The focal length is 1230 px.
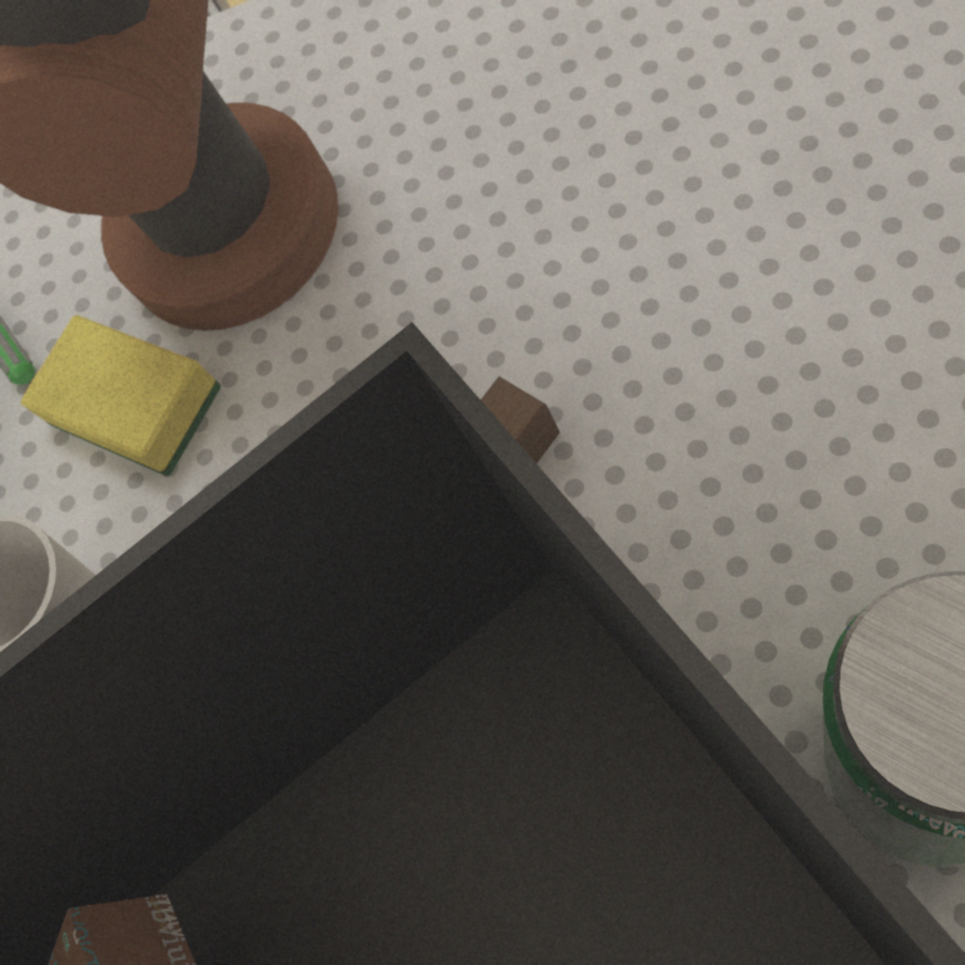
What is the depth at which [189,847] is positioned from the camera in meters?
0.54

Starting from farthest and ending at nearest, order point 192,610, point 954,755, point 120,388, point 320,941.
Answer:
point 120,388 > point 320,941 > point 192,610 > point 954,755

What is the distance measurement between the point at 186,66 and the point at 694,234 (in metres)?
0.25

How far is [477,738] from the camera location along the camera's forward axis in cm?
54.3

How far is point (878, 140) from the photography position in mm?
605

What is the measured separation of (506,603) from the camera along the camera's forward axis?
0.56 metres

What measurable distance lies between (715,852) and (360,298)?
13.00 inches

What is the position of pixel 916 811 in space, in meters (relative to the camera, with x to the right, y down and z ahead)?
(0.133, 0.101, 0.378)

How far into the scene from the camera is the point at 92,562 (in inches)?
24.89

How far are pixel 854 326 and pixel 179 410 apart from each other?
0.33 m

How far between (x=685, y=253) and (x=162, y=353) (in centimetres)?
27.0

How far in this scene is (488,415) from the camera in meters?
0.35

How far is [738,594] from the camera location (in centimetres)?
54.0

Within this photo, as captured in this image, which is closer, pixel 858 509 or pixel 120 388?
pixel 858 509

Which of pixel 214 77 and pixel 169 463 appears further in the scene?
pixel 214 77

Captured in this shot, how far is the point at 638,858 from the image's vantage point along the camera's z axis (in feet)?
1.66

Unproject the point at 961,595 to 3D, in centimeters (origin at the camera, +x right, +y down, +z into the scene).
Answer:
(15.1, 3.6, 38.8)

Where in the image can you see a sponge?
[122, 394]
